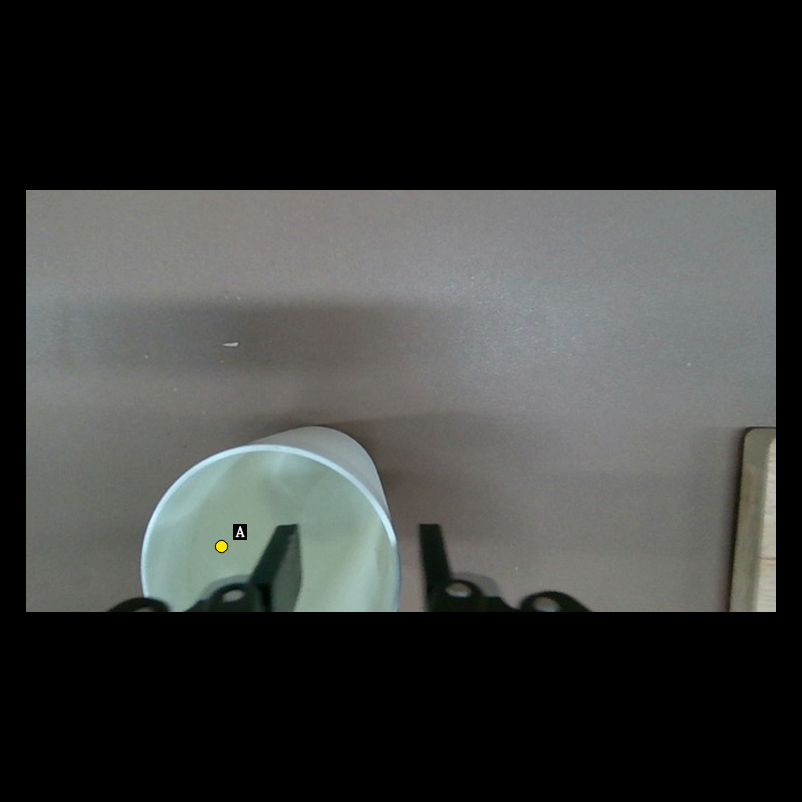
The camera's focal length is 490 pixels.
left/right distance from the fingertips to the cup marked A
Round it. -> 5 centimetres to the left, approximately.
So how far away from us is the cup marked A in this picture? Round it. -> 18 centimetres.
